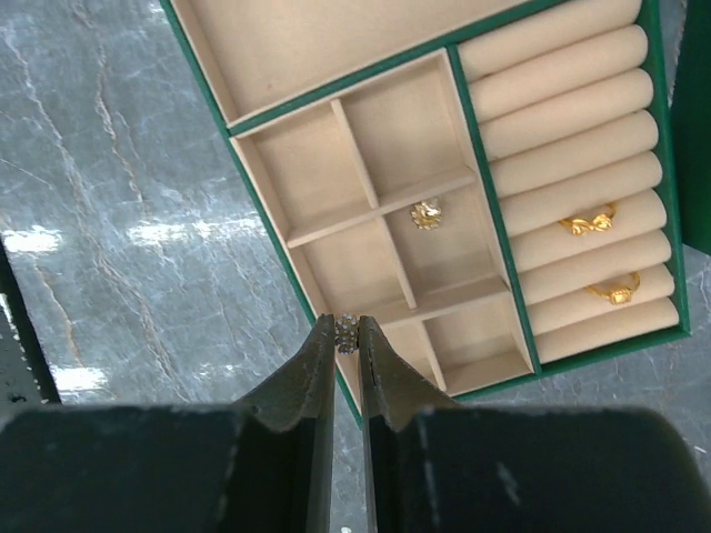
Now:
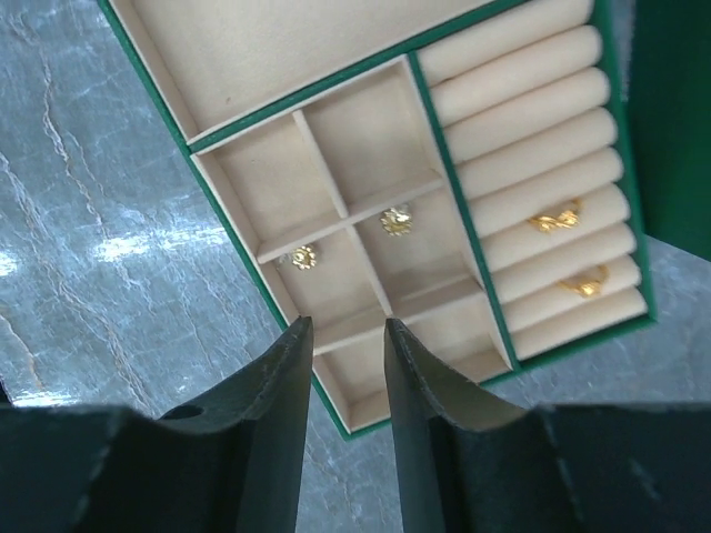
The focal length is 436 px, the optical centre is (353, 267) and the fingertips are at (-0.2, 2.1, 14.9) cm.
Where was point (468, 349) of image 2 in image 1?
[489, 349]
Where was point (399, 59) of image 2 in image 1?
[438, 53]
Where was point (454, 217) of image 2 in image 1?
[485, 214]
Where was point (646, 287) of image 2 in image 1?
[678, 297]
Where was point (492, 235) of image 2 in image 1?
[522, 235]
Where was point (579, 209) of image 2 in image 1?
[614, 213]
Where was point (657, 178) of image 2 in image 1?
[698, 186]
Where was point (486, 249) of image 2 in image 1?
[515, 248]
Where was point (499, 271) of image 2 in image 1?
[527, 272]
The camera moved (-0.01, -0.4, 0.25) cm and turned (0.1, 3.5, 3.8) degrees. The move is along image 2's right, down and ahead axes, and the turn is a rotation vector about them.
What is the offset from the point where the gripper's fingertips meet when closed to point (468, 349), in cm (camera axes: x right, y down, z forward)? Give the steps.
Match in image 1: (489, 349)
Lens distortion: small
Corrected for the turn = (489, 349) rotated by (-0.1, -3.5, -3.8) degrees = (465, 340)
Parallax in y = 340 - 349 = -9 px, too small to triangulate
Depth by eye ~ 21.6 cm
Right of the camera = (x - centre x) * depth / focal length = (468 - 353) * 21.6 / 436 = 5.7 cm
Down from the camera = (y - centre y) * depth / focal length = (349 - 267) * 21.6 / 436 = 4.1 cm
Offset = (right, down, depth) - fingertips = (5.7, 4.1, 21.6) - (-0.2, 2.1, 14.9) = (5.9, 2.0, 6.7) cm
Is that point where the fingertips would close? no
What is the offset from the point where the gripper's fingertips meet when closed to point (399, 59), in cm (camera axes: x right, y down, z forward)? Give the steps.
Match in image 1: (438, 53)
Lens distortion: small
Corrected for the turn = (438, 53) rotated by (-0.1, -3.5, -3.8) degrees = (396, 52)
Parallax in y = 52 - 59 = -7 px, too small to triangulate
Depth by eye ~ 14.7 cm
Right of the camera = (x - centre x) * depth / focal length = (399 - 353) * 14.7 / 436 = 1.6 cm
Down from the camera = (y - centre y) * depth / focal length = (59 - 267) * 14.7 / 436 = -7.0 cm
Offset = (right, down, depth) - fingertips = (1.6, -7.0, 14.7) - (-0.2, 2.1, 14.9) = (1.8, -9.1, -0.2) cm
Is that point where the fingertips would close? no
